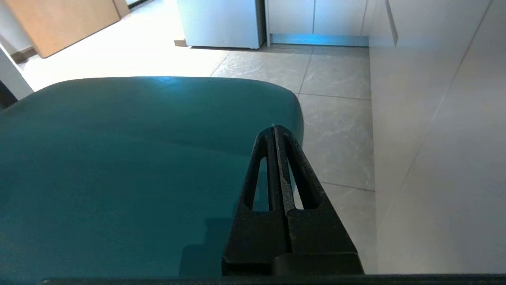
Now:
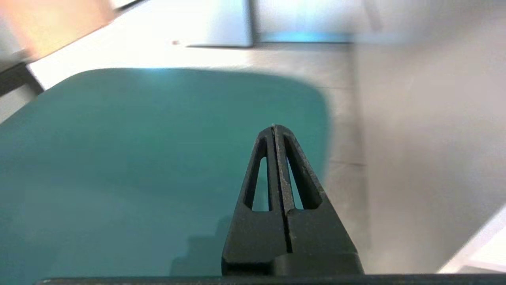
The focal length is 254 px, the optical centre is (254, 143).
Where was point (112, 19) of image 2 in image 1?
[123, 16]
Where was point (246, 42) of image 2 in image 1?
[255, 44]
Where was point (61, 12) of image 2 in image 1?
[69, 9]
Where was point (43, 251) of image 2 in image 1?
out of view
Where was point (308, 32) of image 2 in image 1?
[321, 34]
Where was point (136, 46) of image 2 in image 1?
[142, 46]
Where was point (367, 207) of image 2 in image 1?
[376, 244]
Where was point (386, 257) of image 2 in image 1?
out of view
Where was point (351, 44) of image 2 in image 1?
[367, 48]
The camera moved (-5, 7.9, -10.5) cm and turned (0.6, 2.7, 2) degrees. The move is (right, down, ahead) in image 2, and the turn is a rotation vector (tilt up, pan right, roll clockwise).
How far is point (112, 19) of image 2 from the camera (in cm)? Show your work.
Same point in image 1: (123, 16)
Lens distortion: small
With the camera's turn undone = (123, 16) rotated by (-0.6, -2.7, -2) degrees = (104, 21)
Shift in x = 104 - 112 = -8 px, too small to triangulate
Depth by eye ~ 286.8 cm
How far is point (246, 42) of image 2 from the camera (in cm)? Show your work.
Same point in image 1: (255, 44)
Lens distortion: small
With the camera's turn undone = (255, 44) rotated by (-0.6, -2.7, -2) degrees = (240, 47)
Shift in x = 240 - 246 = -6 px, too small to triangulate
Depth by eye ~ 198.0 cm
